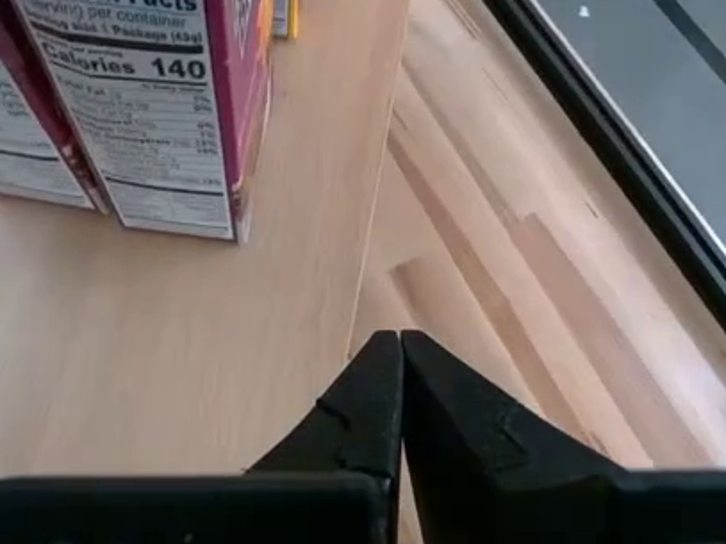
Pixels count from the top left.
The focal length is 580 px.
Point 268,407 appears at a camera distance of 0.18 m.
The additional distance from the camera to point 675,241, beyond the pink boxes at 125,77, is 0.28 m.
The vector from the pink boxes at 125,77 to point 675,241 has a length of 0.38 m.
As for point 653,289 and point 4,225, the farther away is point 653,289.
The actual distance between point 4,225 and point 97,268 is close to 0.04 m.
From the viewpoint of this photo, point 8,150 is 0.16 m away.
